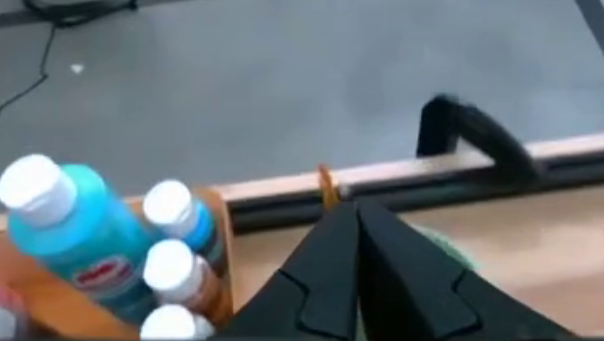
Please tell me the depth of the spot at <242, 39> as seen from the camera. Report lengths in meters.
Roughly 1.68 meters.
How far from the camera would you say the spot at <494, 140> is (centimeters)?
Roughly 37 centimeters.
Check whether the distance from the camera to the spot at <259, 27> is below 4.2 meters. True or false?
True.
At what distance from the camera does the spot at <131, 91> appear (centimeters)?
Roughly 161 centimeters.
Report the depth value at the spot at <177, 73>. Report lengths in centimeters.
Roughly 163 centimeters.
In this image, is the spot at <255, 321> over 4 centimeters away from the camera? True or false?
True.
